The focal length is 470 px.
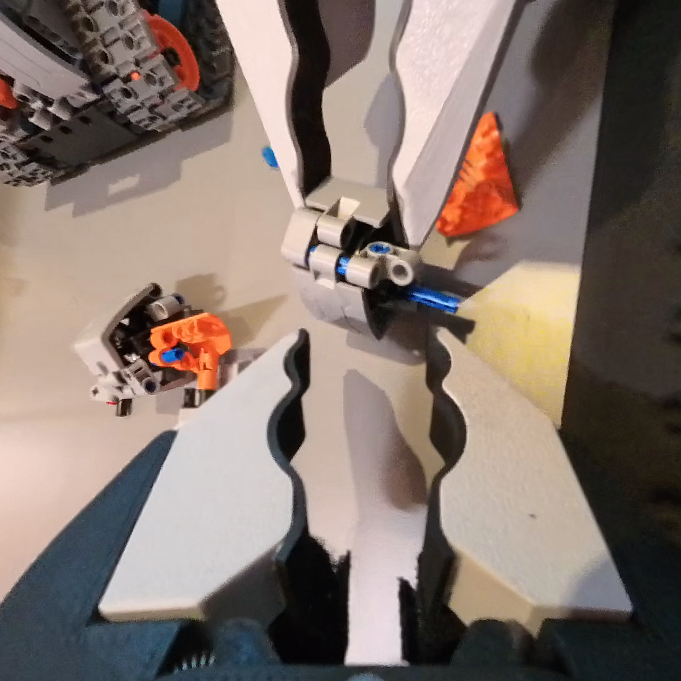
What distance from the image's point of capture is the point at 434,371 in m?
0.122

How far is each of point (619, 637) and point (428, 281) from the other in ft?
0.415

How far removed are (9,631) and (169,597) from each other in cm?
1.9

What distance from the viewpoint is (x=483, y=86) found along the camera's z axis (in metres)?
0.107

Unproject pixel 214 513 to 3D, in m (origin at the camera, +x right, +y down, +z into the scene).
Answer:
(-0.020, 0.029, 0.075)

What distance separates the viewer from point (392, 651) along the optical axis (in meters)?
0.144

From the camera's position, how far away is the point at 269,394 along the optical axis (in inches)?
4.08

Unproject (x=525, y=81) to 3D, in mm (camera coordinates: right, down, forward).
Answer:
(64, -86, 163)

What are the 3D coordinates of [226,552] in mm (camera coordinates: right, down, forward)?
(-17, 32, 68)

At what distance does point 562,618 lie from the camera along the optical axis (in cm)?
5.6

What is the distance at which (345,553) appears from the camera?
16.0 centimetres

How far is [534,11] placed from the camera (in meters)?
0.166

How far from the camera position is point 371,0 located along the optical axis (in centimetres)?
15.7

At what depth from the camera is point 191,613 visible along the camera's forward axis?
60mm
